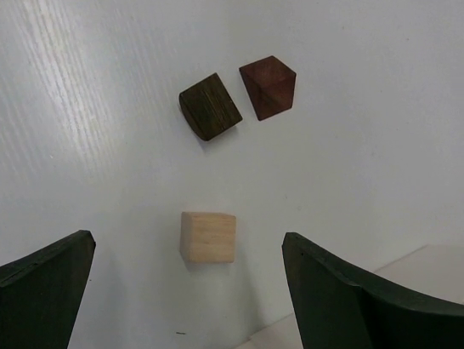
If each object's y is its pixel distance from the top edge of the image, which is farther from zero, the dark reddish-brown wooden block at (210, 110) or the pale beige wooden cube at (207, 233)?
the pale beige wooden cube
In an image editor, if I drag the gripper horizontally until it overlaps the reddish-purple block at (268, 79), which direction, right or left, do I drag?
right
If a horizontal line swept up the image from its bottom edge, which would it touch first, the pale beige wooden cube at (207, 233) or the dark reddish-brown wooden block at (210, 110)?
the pale beige wooden cube
